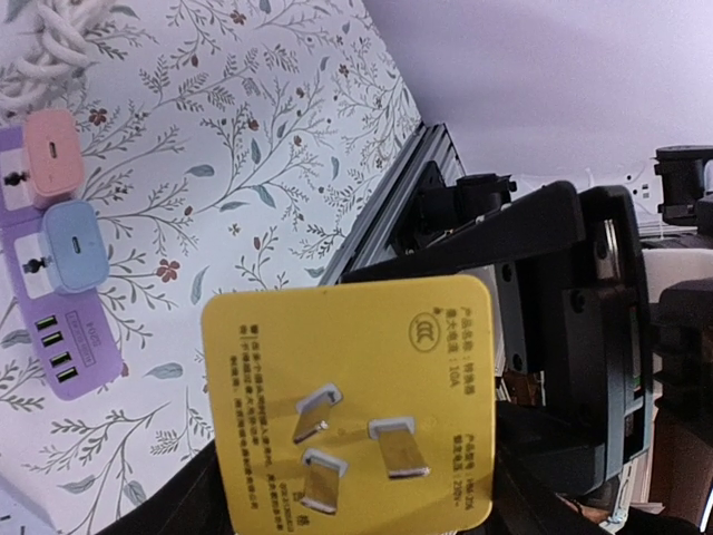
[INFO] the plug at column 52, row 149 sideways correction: 0.14m left.
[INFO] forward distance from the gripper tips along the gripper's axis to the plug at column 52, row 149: 0.08m.
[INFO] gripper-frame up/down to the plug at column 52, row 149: 0.08m up.
